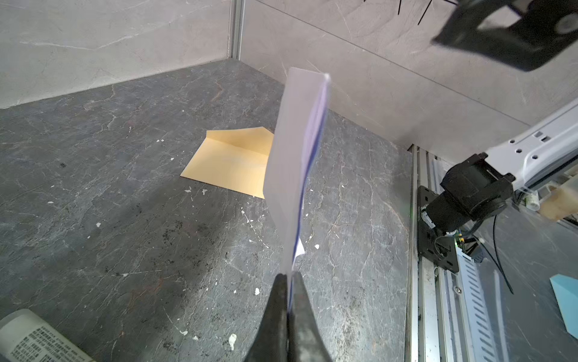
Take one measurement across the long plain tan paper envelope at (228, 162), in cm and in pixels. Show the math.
Real span ≈ 12.1 cm
Edges: (222, 187), (237, 129)
Span in the image = √((237 − 222)² + (187 − 129)²) = 60 px
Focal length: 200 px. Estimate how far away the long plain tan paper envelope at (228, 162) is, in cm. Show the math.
Depth = focal length × real span / span in the image = 200 × 12.1 / 60 = 40.3 cm
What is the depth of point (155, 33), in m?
0.52
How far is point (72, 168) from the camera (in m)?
0.30
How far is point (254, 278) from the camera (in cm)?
26.7
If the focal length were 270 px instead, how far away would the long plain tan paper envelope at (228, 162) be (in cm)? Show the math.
Depth = focal length × real span / span in the image = 270 × 12.1 / 60 = 54.5 cm
